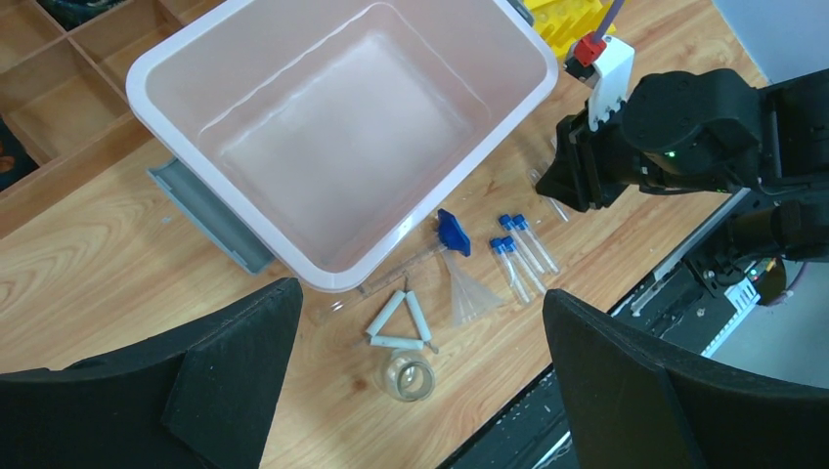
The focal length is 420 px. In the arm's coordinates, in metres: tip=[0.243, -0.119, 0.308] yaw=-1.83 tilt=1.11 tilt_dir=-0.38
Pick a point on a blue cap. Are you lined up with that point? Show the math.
Blue cap: pixel (453, 236)
Where the gripper would land if it went straight down: (353, 317)
Offset right in the image: about 0.094 m
Offset up in the image: about 0.082 m
Image right, in the arm's axes = (cos(yaw), sin(yaw)) = (cos(-1.83), sin(-1.83)) = (-0.256, -0.967)
Image up, in the arm's axes = (-sin(yaw), cos(yaw)) = (0.967, -0.256)
Move = offset right * image right + offset up * image up = 0.094 * (-0.256, -0.967) + 0.082 * (0.967, -0.256) = (0.055, -0.112) m
Target = tip + move = (0.243, -0.119) + (0.055, -0.112) = (0.298, -0.231) m
Distance to move = sqrt(0.055^2 + (-0.112)^2) = 0.125 m
Lined up (within 0.02 m)? 0.125 >= 0.02, so no
